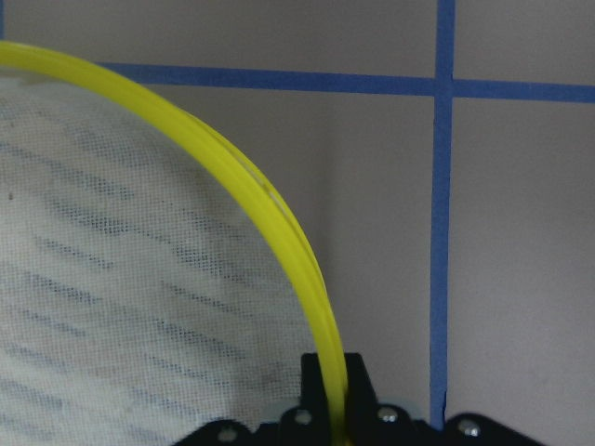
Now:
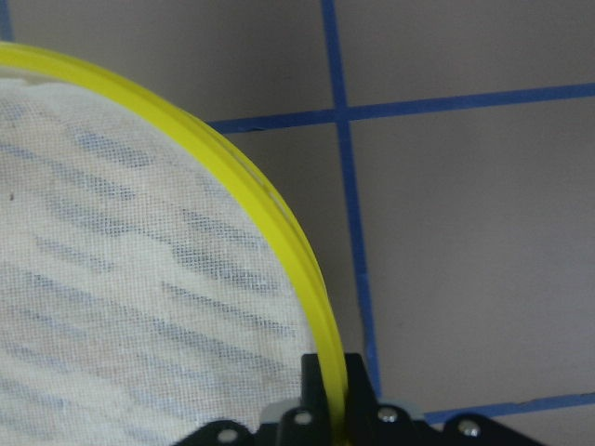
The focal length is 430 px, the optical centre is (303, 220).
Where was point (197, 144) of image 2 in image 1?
moved
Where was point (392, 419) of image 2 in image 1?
on the gripper
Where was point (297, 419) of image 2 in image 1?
on the gripper
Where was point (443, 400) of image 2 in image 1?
out of view
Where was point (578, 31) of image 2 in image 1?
out of view
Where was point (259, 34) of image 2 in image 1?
out of view
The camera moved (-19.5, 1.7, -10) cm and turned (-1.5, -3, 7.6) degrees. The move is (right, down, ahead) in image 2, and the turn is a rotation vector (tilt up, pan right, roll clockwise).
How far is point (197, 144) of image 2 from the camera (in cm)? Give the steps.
In image 1: it moved, so can't triangulate
Estimated depth ≈ 12.3 cm
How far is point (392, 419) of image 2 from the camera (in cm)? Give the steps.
In image 1: it moves with the camera, so can't triangulate
Estimated depth ≈ 11.1 cm
